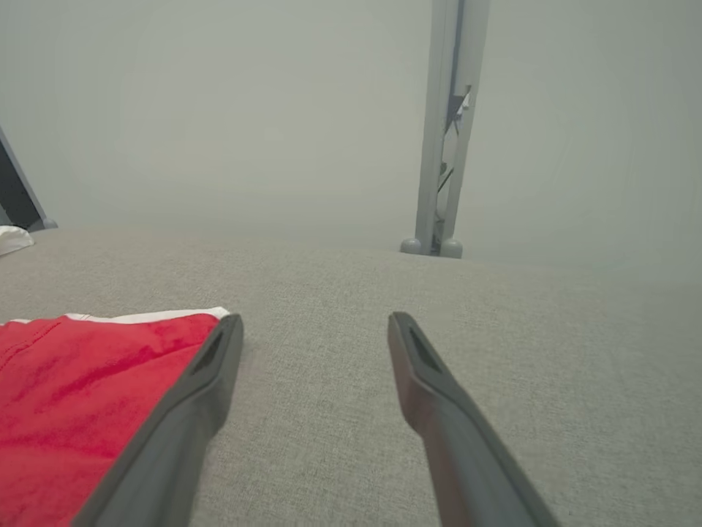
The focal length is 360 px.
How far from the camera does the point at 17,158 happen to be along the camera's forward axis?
81.9 cm

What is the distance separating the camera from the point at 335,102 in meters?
0.634

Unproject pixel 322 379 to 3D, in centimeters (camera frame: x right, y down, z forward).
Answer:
(-2.1, 8.4, 25.6)

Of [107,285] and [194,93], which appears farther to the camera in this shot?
[194,93]

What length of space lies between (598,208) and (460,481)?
699 millimetres

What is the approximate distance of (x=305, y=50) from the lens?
600 mm

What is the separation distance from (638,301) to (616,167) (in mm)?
331

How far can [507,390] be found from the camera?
0.251 m

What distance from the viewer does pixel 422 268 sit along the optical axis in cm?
40.8

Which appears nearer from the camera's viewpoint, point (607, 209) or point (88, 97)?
point (607, 209)

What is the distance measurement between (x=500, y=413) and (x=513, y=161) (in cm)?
50.0

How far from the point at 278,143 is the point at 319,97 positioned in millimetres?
112

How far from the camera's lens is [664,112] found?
21.53 inches

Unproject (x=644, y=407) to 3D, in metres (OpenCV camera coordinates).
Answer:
(0.191, 0.094, 0.243)

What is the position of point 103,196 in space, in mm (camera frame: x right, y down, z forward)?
(-605, -166, 835)

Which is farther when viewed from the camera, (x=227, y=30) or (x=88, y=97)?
(x=88, y=97)

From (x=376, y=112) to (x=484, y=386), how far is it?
0.507 m

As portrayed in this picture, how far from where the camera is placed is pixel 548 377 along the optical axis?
0.860 ft

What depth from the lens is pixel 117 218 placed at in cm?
85.7

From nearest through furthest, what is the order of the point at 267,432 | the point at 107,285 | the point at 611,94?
1. the point at 267,432
2. the point at 107,285
3. the point at 611,94

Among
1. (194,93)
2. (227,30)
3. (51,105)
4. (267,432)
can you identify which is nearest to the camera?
(267,432)

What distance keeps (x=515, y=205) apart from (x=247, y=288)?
50.6 cm

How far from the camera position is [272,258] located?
42.5cm
